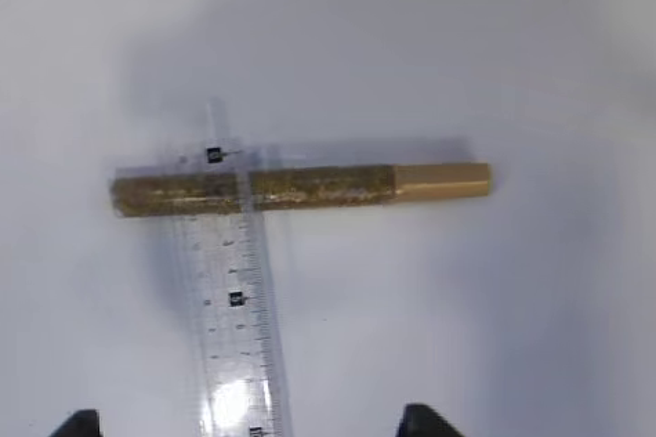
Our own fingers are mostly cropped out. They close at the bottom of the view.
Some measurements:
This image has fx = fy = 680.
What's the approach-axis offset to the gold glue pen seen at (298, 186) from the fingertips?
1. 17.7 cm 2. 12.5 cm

2. 12.5 cm

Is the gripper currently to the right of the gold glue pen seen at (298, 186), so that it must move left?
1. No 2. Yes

1. No

